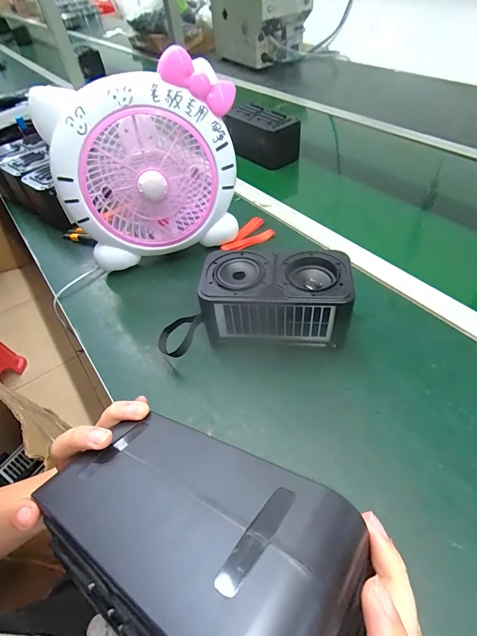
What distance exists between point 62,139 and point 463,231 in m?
1.19

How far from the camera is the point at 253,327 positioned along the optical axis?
1.371 ft

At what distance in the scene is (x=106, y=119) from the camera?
433 mm

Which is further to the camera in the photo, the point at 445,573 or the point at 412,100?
the point at 412,100

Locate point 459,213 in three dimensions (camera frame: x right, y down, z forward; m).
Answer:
(0.716, -0.337, 1.118)

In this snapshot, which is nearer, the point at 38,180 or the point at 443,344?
the point at 443,344

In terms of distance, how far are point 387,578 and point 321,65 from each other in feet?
5.16

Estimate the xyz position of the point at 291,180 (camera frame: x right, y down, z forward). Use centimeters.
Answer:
(12.6, -32.5, 81.8)

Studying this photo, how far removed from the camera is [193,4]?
61.38 inches

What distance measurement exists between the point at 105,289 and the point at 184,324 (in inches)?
7.46

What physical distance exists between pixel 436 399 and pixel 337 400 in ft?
0.36

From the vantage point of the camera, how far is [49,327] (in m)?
1.50

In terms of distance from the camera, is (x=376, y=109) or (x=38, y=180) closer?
(x=38, y=180)

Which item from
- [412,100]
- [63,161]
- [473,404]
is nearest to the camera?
[473,404]

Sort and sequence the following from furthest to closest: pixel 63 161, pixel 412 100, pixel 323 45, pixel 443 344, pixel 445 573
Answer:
pixel 323 45 > pixel 412 100 > pixel 63 161 > pixel 443 344 > pixel 445 573

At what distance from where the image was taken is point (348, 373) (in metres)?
0.41

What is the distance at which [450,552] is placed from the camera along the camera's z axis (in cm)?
29.0

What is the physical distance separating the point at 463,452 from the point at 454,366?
10.4cm

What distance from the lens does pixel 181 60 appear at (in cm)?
43.1

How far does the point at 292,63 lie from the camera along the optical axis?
136.0 centimetres

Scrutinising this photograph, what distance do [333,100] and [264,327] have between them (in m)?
1.25

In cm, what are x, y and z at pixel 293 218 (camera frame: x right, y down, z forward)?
(10.3, -18.7, 64.5)

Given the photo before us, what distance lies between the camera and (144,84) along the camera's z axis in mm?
435
